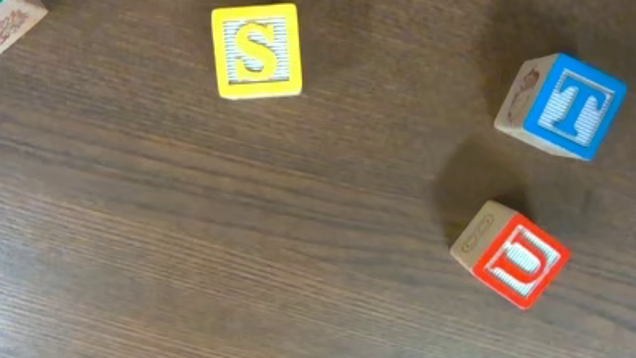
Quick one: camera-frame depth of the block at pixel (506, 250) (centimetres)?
Maybe 20 cm.

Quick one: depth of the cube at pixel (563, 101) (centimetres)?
Maybe 19 cm.

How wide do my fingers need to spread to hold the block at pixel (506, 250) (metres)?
About 0.04 m across.

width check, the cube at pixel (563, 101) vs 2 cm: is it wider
yes

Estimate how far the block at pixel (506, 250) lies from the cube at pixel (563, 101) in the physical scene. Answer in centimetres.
~6 cm

